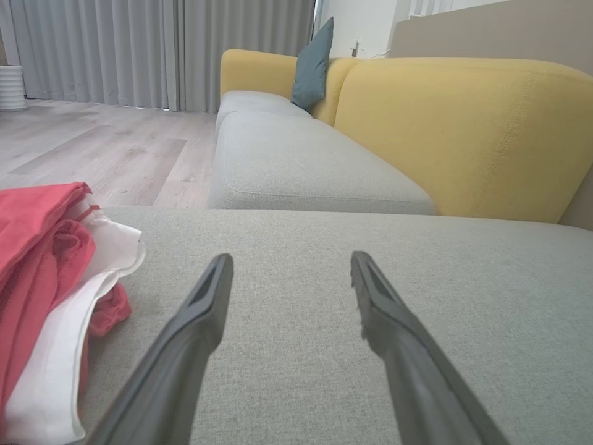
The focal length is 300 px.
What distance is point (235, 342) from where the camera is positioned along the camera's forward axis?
0.24 metres

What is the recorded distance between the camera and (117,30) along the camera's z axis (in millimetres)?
3077

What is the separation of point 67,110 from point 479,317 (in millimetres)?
3635

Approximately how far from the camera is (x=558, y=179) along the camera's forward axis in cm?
71.8

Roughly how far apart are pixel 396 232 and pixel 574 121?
0.55 meters

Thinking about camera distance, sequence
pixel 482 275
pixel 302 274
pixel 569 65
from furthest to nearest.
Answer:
pixel 569 65, pixel 482 275, pixel 302 274

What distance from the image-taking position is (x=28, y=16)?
2.86 meters

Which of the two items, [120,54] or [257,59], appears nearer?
[257,59]

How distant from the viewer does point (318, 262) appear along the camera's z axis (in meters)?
0.36

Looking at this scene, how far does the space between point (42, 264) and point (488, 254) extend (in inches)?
19.64

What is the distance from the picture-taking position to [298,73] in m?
2.06

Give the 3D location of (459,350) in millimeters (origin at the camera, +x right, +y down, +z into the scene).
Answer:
(146, 114, 265)

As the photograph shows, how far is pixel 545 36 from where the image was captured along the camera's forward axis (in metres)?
0.89

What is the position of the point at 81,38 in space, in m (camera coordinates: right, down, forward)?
(-2.209, -1.900, 3.036)

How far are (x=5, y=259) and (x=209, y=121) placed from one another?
3.23 meters

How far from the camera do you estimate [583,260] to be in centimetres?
46.0

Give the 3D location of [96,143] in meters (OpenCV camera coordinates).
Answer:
(-1.332, -0.531, 1.984)

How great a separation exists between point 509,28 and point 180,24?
3.24 metres

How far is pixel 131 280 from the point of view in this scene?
295 millimetres

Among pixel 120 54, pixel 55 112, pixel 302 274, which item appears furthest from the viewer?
pixel 120 54

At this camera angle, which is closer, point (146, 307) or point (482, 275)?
point (146, 307)

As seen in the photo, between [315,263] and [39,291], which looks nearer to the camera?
[39,291]

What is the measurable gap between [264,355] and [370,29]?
2.33 metres
